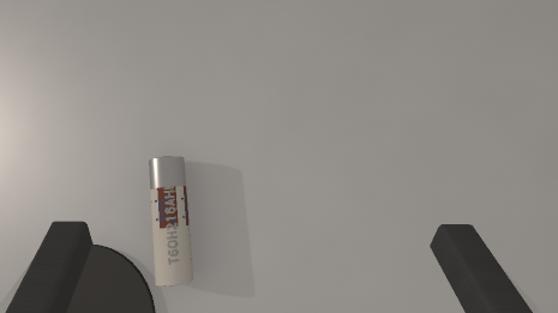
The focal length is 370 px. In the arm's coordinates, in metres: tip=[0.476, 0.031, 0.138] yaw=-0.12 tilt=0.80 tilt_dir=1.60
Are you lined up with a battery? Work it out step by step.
Battery: pixel (171, 221)
Spot straight below the gripper: (274, 218)
Offset right in the image ~ -0.057 m
Offset up in the image ~ -0.002 m
Image right, in the arm's axes = (cos(yaw), sin(yaw)) = (cos(-0.12), sin(-0.12)) = (0.993, -0.120)
Image up, in the arm's axes = (-sin(yaw), cos(yaw)) = (0.120, 0.993)
Move = offset right * image right + offset up * image up = -0.057 * (0.993, -0.120) + (-0.002) * (0.120, 0.993) = (-0.057, 0.005) m
New position = tip + move = (0.476, 0.031) + (-0.057, 0.005) = (0.419, 0.036) m
Length of the move = sqrt((-0.057)**2 + 0.005**2) = 0.057 m
Lined up (within 0.02 m)? 0.057 >= 0.02, so no
